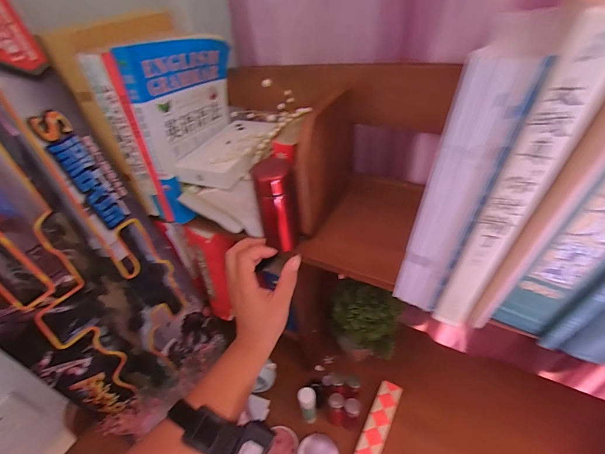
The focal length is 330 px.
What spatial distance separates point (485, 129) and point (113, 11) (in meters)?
0.544

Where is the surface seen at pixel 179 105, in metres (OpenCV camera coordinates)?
(-0.174, -0.173, 0.467)

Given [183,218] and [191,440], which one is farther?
[183,218]

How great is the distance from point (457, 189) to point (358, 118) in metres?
0.251

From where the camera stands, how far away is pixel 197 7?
0.632 metres

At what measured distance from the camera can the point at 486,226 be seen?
10.36 inches

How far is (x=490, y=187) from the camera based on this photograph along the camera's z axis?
0.814 feet

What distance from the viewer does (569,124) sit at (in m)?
0.198

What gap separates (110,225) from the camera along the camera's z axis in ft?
1.549

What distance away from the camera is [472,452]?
1.880 ft

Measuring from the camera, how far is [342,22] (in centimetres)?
48.2

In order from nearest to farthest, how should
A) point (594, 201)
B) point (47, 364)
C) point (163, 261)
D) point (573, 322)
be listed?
point (594, 201) → point (573, 322) → point (47, 364) → point (163, 261)

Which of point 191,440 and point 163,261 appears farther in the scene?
point 163,261

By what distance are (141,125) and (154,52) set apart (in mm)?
91

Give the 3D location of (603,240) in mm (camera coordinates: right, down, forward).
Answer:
(227, 10, 249)

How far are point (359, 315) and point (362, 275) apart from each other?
0.252 feet

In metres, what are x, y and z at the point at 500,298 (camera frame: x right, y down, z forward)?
(0.188, 0.068, 0.312)

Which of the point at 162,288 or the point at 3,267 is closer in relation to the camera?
the point at 3,267

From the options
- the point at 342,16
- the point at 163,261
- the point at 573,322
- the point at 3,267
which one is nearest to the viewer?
the point at 573,322

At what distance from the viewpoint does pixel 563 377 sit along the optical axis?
2.208 feet

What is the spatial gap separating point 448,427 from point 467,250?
48.3 centimetres

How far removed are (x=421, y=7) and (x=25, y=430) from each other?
0.919m

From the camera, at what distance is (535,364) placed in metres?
0.675
